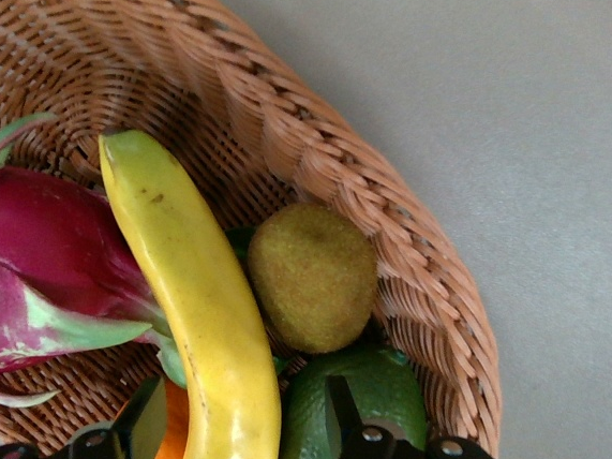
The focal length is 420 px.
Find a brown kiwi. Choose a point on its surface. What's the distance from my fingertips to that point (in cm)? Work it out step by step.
Where the fingertips would meet: pixel (244, 394), depth ≈ 16.4 cm
Brown kiwi: pixel (312, 274), depth ≈ 15.6 cm
Ahead = object depth - fingertip depth = 15.6 - 16.4 = -0.8 cm
Right of the fingertips ≈ 2.6 cm
Down from the fingertips ≈ -4.8 cm
Distance = √(ahead² + right² + down²) = √((-0.8)² + 2.6² + (-4.8)²) = 5.5 cm
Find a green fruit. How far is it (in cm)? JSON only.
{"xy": [376, 398], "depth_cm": 16.1}
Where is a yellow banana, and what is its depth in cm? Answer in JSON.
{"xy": [199, 317], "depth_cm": 15.6}
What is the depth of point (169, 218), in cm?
16.1
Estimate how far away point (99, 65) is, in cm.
22.7
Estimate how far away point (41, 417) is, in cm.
23.7
